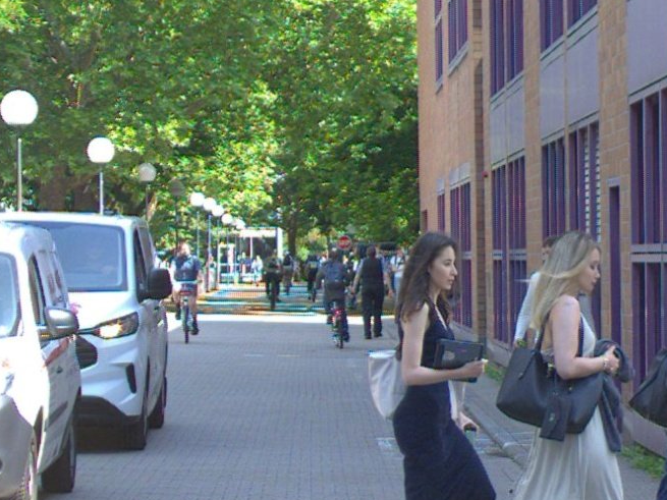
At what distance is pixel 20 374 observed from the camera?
19.5 meters

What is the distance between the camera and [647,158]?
29.3 meters

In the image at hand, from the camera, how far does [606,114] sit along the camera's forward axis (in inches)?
1339

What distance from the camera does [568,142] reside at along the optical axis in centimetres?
3931

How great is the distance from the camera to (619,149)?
105 feet

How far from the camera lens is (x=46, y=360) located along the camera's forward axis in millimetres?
19664

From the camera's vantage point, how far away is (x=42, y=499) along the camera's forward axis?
19.7m
